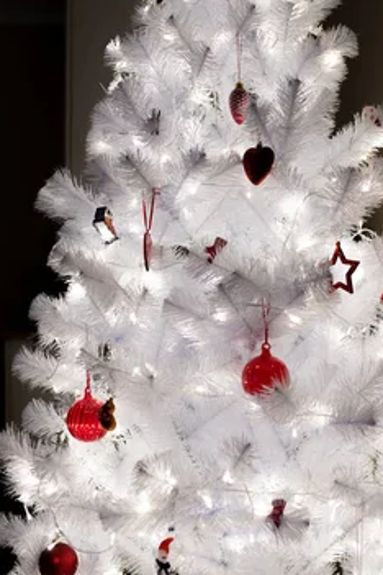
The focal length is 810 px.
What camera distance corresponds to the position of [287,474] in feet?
4.67

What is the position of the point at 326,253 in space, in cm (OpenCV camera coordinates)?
(24, -6, 146)

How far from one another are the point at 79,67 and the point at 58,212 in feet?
6.48

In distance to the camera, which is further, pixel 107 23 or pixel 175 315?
pixel 107 23

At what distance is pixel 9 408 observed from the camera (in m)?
3.13

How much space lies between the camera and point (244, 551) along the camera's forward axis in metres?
1.45

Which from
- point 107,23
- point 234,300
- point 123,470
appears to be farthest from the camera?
point 107,23

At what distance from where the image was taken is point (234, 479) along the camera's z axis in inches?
53.1

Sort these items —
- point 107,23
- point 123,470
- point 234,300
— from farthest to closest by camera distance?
point 107,23 → point 123,470 → point 234,300

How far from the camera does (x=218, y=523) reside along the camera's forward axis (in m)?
1.37

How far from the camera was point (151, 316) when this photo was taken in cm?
146

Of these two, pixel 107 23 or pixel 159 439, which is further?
pixel 107 23

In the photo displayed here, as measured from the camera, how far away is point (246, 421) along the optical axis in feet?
4.74

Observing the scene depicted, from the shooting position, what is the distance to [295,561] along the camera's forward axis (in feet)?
4.80

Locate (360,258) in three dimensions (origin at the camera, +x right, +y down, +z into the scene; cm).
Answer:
(31, -5, 149)

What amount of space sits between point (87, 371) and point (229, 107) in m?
0.55

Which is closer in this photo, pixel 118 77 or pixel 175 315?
pixel 175 315

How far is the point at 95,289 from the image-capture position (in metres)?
1.50

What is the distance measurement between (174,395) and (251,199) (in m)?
0.38

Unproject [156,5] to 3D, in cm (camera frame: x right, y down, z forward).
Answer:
(-7, -59, 166)

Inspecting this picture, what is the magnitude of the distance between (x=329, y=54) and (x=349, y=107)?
51.5 inches

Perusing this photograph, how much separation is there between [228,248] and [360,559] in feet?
1.91

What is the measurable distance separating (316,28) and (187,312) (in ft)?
2.09
